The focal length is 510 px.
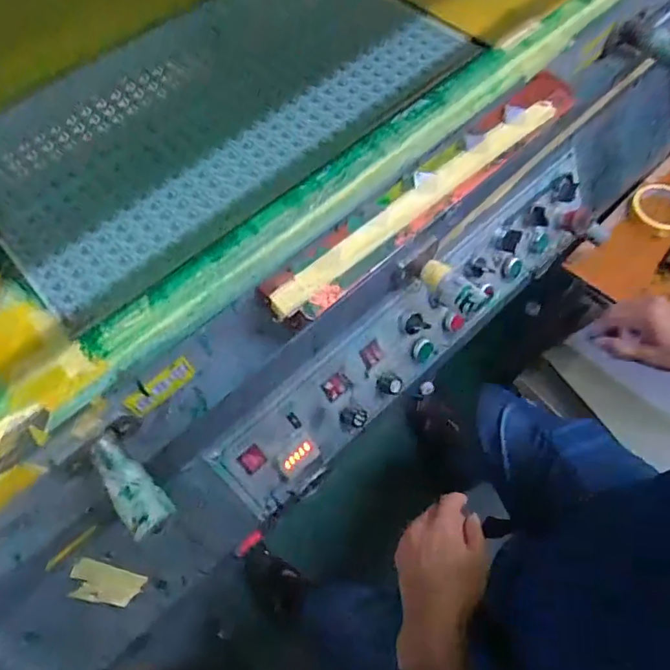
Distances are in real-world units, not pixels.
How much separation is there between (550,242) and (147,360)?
21.66 inches

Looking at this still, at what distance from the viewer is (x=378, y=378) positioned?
605 millimetres

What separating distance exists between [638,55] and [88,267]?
69.4 centimetres

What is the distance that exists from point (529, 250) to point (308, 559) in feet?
2.890

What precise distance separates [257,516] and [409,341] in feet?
0.879

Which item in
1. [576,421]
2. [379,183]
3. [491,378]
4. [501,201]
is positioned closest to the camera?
[379,183]

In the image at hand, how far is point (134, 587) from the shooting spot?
20.08 inches

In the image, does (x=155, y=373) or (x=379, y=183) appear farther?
(x=379, y=183)

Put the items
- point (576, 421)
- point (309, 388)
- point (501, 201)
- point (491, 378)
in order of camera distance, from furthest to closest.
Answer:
point (491, 378) > point (576, 421) > point (501, 201) > point (309, 388)

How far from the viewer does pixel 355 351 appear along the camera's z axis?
1.892 ft

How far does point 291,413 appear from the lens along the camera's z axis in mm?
553

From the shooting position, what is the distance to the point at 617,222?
34.36 inches

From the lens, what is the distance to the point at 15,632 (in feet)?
1.485

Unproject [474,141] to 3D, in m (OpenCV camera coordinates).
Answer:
(0.137, -0.190, 0.499)

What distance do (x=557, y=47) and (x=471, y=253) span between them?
23.3 centimetres

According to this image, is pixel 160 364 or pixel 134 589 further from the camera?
pixel 134 589

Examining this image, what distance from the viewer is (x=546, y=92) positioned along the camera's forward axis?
0.540 metres

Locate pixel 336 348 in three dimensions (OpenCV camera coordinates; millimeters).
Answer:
(2, 15, 561)

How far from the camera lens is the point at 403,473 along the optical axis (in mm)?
1235

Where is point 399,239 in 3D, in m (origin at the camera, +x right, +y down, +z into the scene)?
(0.058, -0.086, 0.457)

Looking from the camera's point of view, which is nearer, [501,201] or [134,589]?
[134,589]

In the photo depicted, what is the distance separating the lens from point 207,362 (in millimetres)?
464

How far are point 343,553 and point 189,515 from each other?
77.4cm
